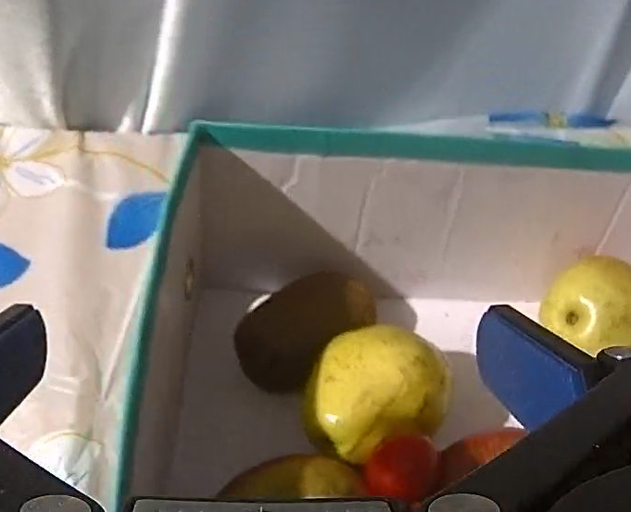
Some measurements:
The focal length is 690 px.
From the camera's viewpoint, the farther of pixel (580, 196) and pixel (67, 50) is pixel (67, 50).
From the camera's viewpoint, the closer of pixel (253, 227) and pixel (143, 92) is pixel (253, 227).
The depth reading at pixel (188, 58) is 0.385 m.
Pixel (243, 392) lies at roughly 0.319 m from the camera.
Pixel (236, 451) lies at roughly 0.299 m from the camera.
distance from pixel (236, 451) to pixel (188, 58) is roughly 0.222 m
